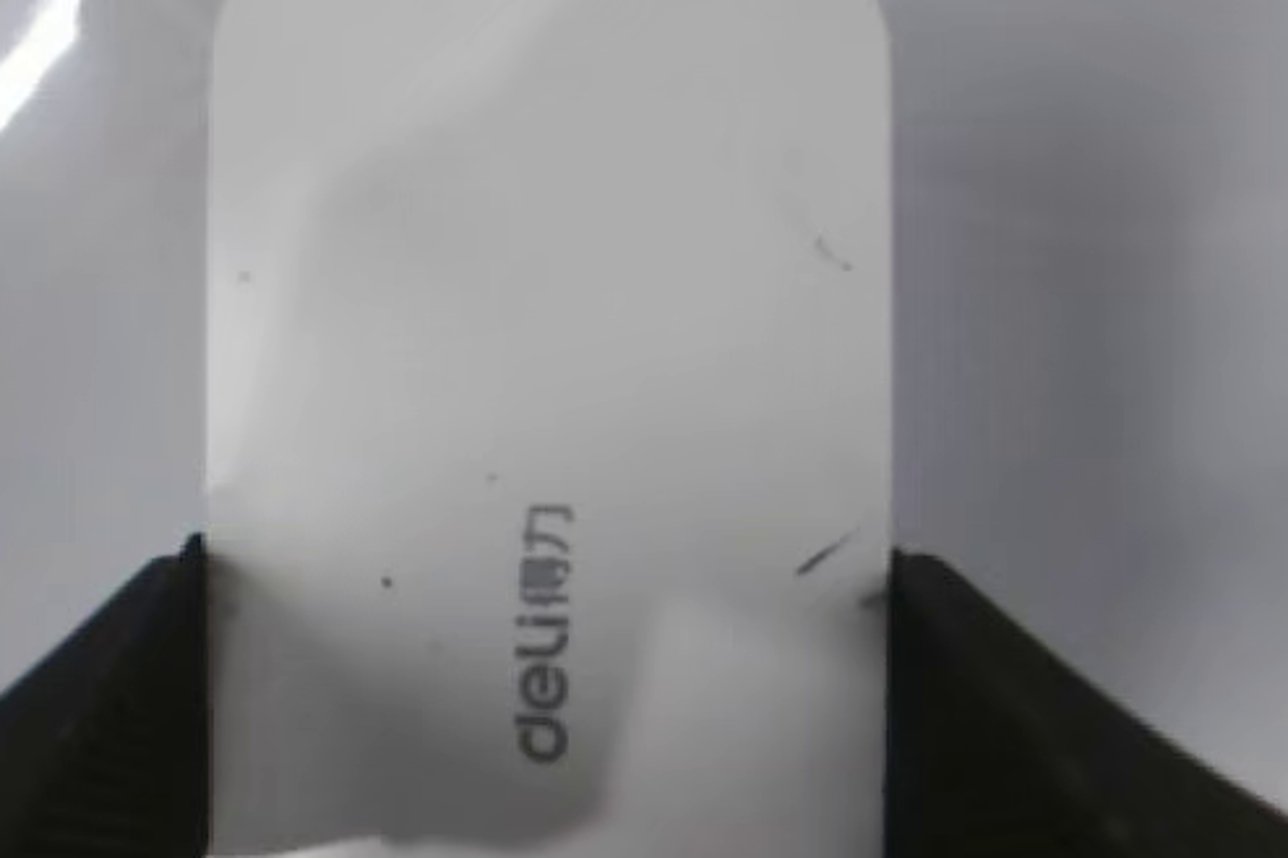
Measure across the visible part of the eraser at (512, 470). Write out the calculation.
Real size: about 6.0 cm
Opposite edges: (207, 470), (890, 470)
Size in the image = 890 - 207 = 683 px
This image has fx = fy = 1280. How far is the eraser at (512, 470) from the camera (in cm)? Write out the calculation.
Distance = focal length * real size / size in the image = 1280 * 6.0 / 683 = 11.2 cm
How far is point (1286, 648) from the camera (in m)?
0.21
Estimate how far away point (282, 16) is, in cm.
11.3
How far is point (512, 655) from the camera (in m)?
0.11
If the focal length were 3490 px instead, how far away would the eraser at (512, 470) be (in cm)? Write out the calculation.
Distance = focal length * real size / size in the image = 3490 * 6.0 / 683 = 30.7 cm
